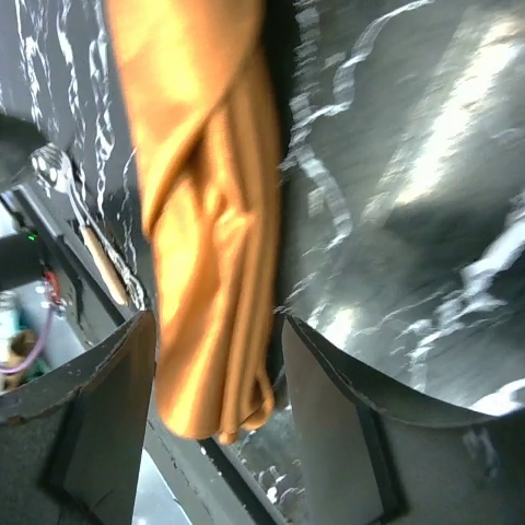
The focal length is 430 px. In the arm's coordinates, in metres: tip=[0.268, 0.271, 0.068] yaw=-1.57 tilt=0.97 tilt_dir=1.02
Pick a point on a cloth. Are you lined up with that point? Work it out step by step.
Cloth: pixel (189, 57)
Going straight down, the gripper lands at: (323, 276)
Error right in the picture ≈ -0.043 m
Error up in the picture ≈ 0.085 m
Picture right, in the arm's axes = (cos(yaw), sin(yaw)) = (cos(-1.57), sin(-1.57)) = (0.001, -1.000)
Picture up, in the arm's axes = (-sin(yaw), cos(yaw)) = (1.000, 0.001)
Move = error right · picture right + error up · picture up = -0.043 · (0.001, -1.000) + 0.085 · (1.000, 0.001) = (0.085, 0.043) m
New position = tip + move = (0.268, 0.271) + (0.085, 0.043) = (0.353, 0.314) m
Length of the move = √(0.085² + 0.043²) = 0.095 m
Lined up (within 0.02 m)? 0.095 ≥ 0.02, so no
